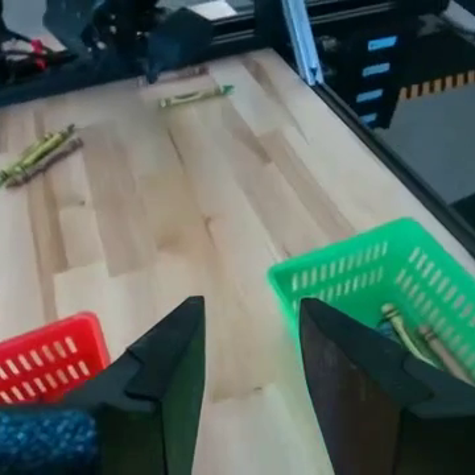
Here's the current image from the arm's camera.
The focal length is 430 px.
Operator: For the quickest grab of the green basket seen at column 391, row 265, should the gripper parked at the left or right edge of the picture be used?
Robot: right
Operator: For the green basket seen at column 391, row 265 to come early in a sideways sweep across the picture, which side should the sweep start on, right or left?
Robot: right
